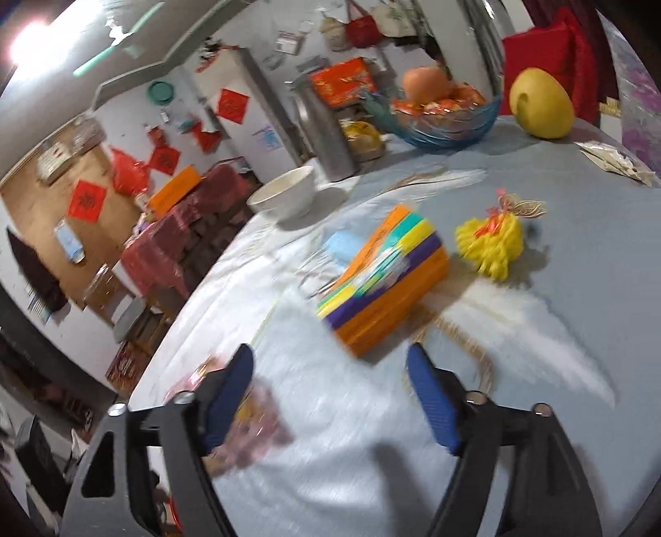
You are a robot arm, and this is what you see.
> Depth to the spot near <343, 248>, please. (in centimetres) Leave out the unit.
20.5
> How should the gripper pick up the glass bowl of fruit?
Keep it level and lift it gently, since the glass could break and the fruit could roll out.
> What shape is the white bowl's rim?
The bowl's rim is round.
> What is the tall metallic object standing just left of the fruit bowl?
A silver thermos or flask
> What's the distance to the striped orange box near <388, 281> from the camera position (centimetres)? Leave out the unit.
15.5
